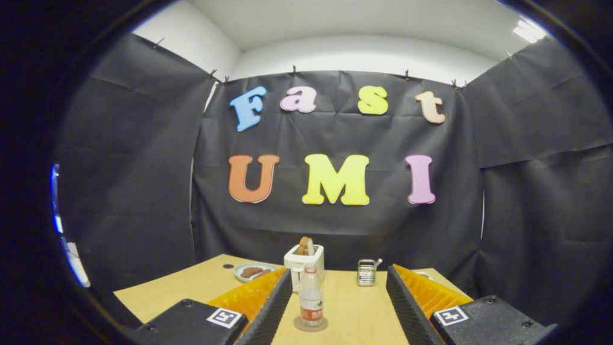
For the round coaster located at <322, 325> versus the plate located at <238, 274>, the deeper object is the plate.
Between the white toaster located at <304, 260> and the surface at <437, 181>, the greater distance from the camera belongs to the surface at <437, 181>.
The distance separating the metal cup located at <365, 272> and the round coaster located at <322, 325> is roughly 34.1 centimeters.
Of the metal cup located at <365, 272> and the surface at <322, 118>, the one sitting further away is the surface at <322, 118>.
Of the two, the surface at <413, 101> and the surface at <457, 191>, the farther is the surface at <413, 101>.
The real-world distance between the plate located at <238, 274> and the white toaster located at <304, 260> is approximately 35.8 centimeters.
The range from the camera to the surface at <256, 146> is 124.0 centimeters.
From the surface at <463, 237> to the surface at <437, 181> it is 40.4 centimeters.
